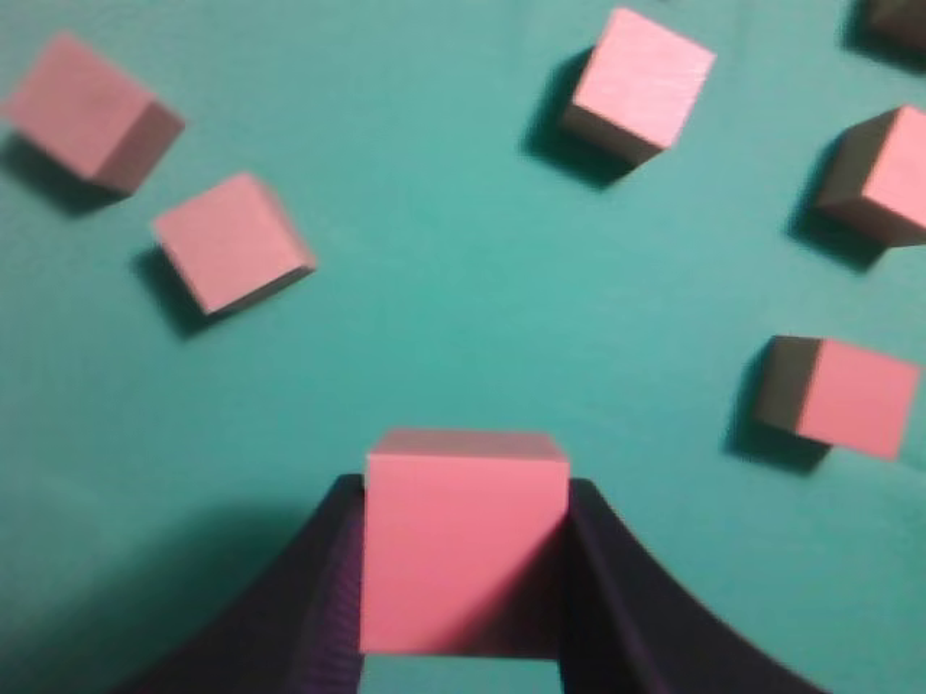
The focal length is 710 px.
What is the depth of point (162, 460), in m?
0.226
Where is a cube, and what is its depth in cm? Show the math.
Location: (75, 107)
Opposite edges: (59, 163), (124, 74)
Size in the image = sqrt((124 - 59)^2 + (163 - 74)^2) = 110 px
Real size: about 3.0 cm
Depth = focal length * real size / size in the image = 710 * 3.0 / 110 = 19.4 cm
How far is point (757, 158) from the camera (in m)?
0.232
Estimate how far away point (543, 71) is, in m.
0.226
